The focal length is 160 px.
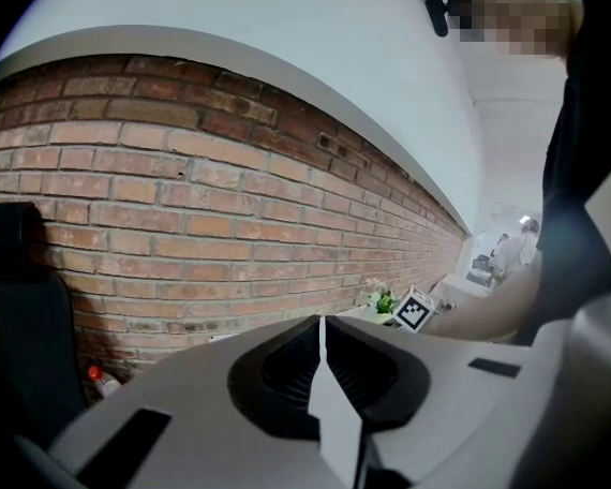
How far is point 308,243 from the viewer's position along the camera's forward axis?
510 millimetres

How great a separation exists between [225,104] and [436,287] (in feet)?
7.069

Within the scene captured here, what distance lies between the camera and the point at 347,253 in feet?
2.016

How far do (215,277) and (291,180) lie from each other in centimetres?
32.5

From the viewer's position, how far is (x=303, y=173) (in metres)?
0.433

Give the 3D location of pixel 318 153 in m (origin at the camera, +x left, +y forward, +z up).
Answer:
(-0.037, 0.435, 0.267)

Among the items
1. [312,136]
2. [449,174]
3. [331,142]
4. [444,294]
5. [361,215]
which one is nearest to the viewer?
[312,136]

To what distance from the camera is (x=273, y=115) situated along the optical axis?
0.341 m

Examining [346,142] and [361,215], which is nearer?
[346,142]

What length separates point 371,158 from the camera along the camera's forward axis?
1.765 ft

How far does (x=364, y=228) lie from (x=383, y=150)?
306mm

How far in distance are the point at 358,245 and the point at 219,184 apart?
528 mm

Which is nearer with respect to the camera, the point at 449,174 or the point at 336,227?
the point at 336,227

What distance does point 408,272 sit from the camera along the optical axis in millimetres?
1010

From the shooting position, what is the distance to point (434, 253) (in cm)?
124.0

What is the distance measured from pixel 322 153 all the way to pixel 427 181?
558 millimetres

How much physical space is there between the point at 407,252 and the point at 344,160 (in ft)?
2.430

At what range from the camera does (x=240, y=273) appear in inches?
16.82

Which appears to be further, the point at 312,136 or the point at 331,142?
the point at 331,142

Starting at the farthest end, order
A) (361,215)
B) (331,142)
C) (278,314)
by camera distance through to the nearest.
(361,215) → (278,314) → (331,142)

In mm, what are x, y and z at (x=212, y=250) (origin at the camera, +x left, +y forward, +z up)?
(229, 374, -16)

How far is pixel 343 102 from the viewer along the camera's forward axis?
11.40 inches

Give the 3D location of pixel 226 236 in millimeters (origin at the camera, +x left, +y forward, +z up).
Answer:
(196, 383, 19)
